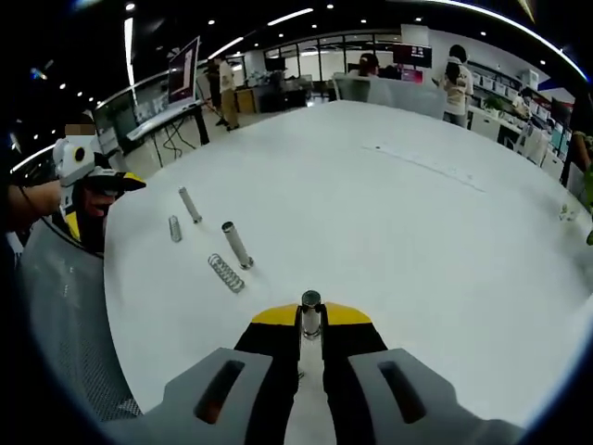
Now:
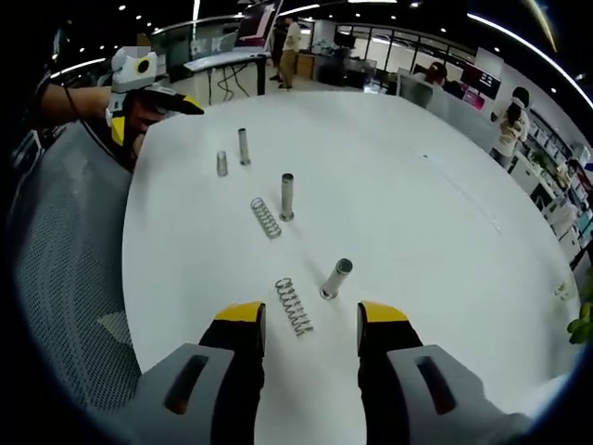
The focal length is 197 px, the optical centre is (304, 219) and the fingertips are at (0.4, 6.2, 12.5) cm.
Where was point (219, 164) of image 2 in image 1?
[172, 230]
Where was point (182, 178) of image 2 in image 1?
[144, 254]
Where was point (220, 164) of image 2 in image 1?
[173, 230]
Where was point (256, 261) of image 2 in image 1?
[227, 319]
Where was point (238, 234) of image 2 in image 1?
[204, 296]
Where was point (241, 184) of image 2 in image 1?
[197, 243]
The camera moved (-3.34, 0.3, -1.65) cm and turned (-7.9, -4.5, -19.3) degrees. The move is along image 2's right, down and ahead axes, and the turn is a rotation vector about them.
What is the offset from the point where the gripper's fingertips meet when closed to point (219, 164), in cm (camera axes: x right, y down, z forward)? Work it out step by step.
Same point in image 1: (172, 230)
Lens distortion: too large to triangulate
Depth by eye ≈ 26.6 cm
Right of the camera ≈ -12.8 cm
Down from the camera ≈ -8.2 cm
From the fingertips = (right, down, depth) - fingertips = (-12.8, -8.2, 26.6) - (0.4, 6.2, 12.5) = (-13.2, -14.4, 14.1) cm
Would the fingertips close on that exact spot? no
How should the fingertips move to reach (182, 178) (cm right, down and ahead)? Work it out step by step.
Same point in image 1: (144, 254)
Lens distortion: too large to triangulate
Depth by eye ≈ 25.5 cm
Right of the camera ≈ -18.8 cm
Down from the camera ≈ -6.3 cm
From the fingertips = (right, down, depth) - fingertips = (-18.8, -6.3, 25.5) - (0.4, 6.2, 12.5) = (-19.2, -12.5, 13.0) cm
Would the fingertips close on that exact spot? no
